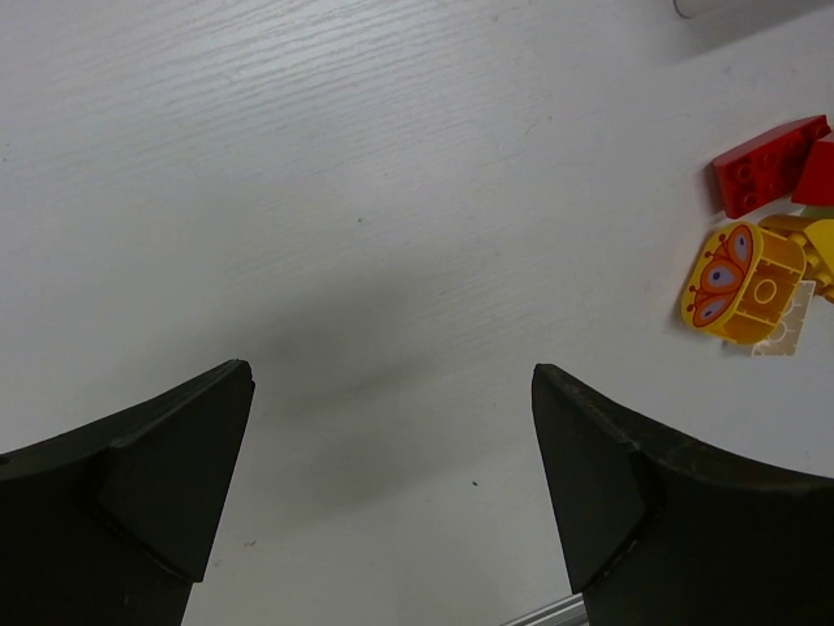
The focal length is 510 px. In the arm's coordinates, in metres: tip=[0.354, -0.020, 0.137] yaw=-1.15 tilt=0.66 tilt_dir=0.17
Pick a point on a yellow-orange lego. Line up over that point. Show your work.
Yellow-orange lego: at (746, 279)
Going straight down, the gripper lands at: (353, 292)
Gap right in the image ≈ 0.199 m
Gap up in the image ≈ 0.007 m
Image right, in the arm's axes = (cos(yaw), sin(yaw)) = (cos(-1.15), sin(-1.15)) = (0.408, -0.913)
Image up, in the arm's axes = (-sin(yaw), cos(yaw)) = (0.913, 0.408)
Move = gap right × image right + gap up × image up = 0.199 × (0.408, -0.913) + 0.007 × (0.913, 0.408) = (0.088, -0.179) m
Goal = tip + move = (0.354, -0.020) + (0.088, -0.179) = (0.442, -0.199) m
Length of the move = √(0.088² + (-0.179)²) = 0.199 m
Lined up to begin with (within 0.02 m)? 0.199 ≥ 0.02, so no
